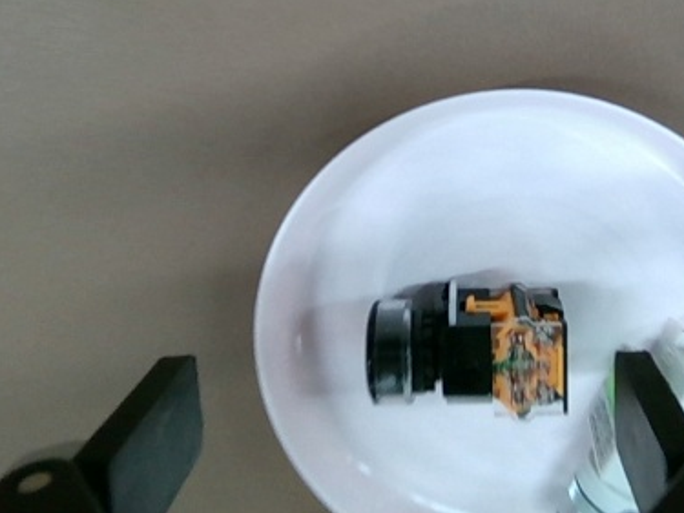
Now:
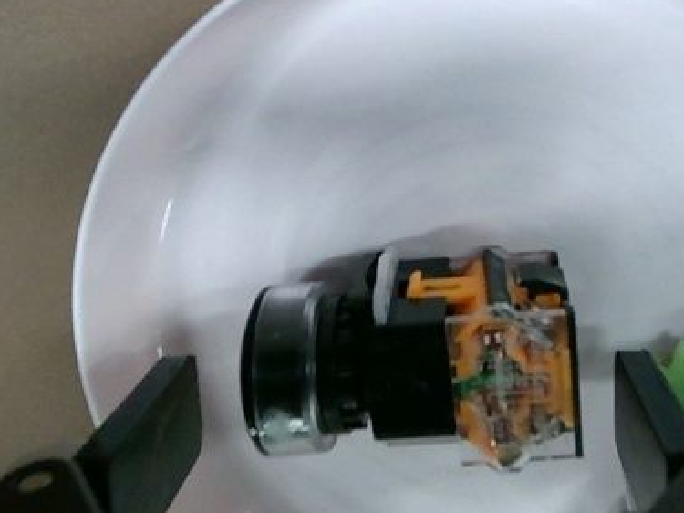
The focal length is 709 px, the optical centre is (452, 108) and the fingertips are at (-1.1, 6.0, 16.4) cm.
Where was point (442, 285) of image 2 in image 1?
[486, 305]
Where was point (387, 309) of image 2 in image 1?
[455, 316]
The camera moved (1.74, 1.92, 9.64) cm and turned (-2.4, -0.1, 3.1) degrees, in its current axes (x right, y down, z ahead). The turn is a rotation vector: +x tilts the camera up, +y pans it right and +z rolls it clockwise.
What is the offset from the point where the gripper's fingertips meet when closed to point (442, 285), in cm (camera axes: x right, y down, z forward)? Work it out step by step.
In image 1: (486, 305)
Lens distortion: small
Without the rotation = (486, 305) rotated by (2.4, 0.1, -3.1) degrees = (497, 271)
Parallax in x = 497 - 442 = 55 px
Pixels from centre = 497 - 452 = 45 px
Depth = (focal length · move right - pixels from centre · move ahead) / parallax = (709 · 1.74 - 45 · 9.64) / 55 = (1233.66 - 433.8) / 55 = 799.86 / 55 = 14.5 cm
Right of the camera = (x - centre x) · depth / focal length = (442 - 452) · 14.5 / 709 = -0.2 cm
Down from the camera = (y - centre y) · depth / focal length = (285 - 108) · 14.5 / 709 = 3.6 cm
From the fingertips = (right, down, depth) - fingertips = (-0.2, 3.6, 14.5) - (-1.1, 6.0, 16.4) = (0.9, -2.4, -1.9) cm
Between the fingers? no
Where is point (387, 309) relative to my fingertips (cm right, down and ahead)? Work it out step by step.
In image 1: (455, 316)
Lens distortion: small
Without the rotation = (455, 316) rotated by (2.4, 0.1, -3.1) degrees = (467, 284)
Parallax in x = 467 - 387 = 80 px
Pixels from centre = 467 - 452 = 15 px
Depth = (focal length · move right - pixels from centre · move ahead) / parallax = (709 · 1.74 - 15 · 9.64) / 80 = (1233.66 - 144.6) / 80 = 1089.06 / 80 = 13.6 cm
Right of the camera = (x - centre x) · depth / focal length = (387 - 452) · 13.6 / 709 = -1.2 cm
Down from the camera = (y - centre y) · depth / focal length = (309 - 108) · 13.6 / 709 = 3.9 cm
From the fingertips = (right, down, depth) - fingertips = (-1.2, 3.9, 13.6) - (-1.1, 6.0, 16.4) = (-0.1, -2.1, -2.8) cm
Between the fingers? no
